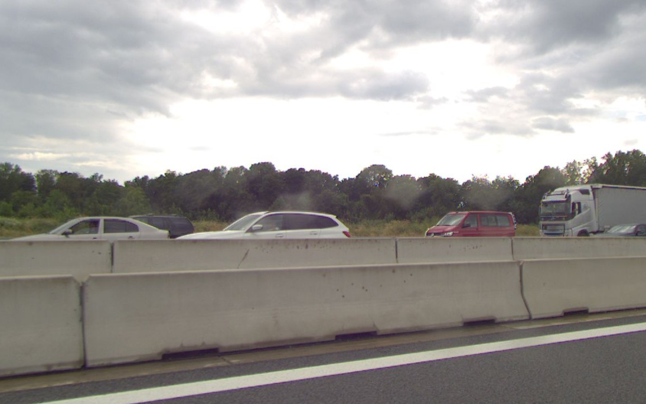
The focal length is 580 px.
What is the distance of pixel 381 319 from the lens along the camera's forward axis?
7.07 metres

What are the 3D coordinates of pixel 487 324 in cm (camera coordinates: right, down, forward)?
(222, 159, 784)

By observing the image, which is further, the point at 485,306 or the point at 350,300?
the point at 485,306

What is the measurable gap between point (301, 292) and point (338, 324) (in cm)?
58

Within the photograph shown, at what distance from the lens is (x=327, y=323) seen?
6.67 m

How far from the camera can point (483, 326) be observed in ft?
25.8

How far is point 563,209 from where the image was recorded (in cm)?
3780

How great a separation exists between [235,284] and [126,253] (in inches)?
173

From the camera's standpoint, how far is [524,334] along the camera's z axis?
6940 millimetres

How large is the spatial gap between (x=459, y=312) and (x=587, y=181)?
117 feet

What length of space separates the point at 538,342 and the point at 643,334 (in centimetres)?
148

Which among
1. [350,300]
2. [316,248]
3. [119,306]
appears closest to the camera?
[119,306]

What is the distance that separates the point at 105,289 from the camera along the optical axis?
5.56 m

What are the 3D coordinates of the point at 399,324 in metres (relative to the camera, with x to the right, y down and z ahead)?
(0.95, 1.47, 7.21)

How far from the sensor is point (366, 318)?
699 centimetres

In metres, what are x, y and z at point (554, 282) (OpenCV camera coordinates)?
(3.56, 1.19, 8.97)

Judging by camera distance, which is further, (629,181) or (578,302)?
(629,181)

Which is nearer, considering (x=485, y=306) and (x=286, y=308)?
(x=286, y=308)

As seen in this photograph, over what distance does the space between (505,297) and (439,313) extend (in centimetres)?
129

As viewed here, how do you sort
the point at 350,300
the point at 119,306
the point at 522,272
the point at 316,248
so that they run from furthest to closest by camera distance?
1. the point at 316,248
2. the point at 522,272
3. the point at 350,300
4. the point at 119,306

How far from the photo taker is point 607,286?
9.59 meters

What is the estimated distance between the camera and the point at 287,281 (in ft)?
21.6

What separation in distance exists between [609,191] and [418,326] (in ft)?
120
